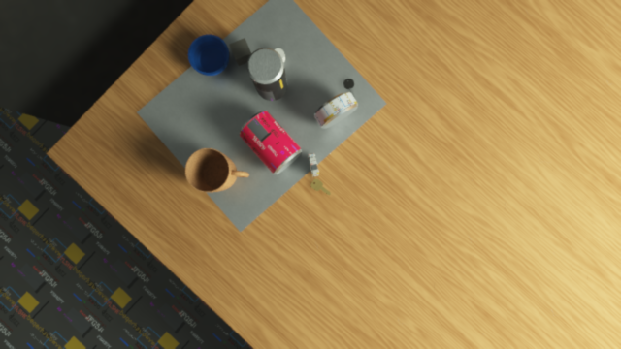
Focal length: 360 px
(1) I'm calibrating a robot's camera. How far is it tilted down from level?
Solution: Approx. 87°
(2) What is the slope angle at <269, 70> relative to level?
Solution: Approx. 0°
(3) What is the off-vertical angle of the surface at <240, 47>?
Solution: Approx. 90°
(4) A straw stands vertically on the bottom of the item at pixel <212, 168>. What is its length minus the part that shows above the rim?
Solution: Approx. 3.6 inches
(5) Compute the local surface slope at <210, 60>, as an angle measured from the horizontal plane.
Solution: Approx. 0°
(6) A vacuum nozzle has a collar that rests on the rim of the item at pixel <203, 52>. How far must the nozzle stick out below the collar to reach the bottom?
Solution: Approx. 1.1 inches
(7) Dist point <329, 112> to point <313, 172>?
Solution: Approx. 4.5 inches
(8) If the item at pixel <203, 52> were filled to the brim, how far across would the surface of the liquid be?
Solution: Approx. 3.0 inches
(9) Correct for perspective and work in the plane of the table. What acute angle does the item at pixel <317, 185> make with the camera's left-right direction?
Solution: Approx. 36°
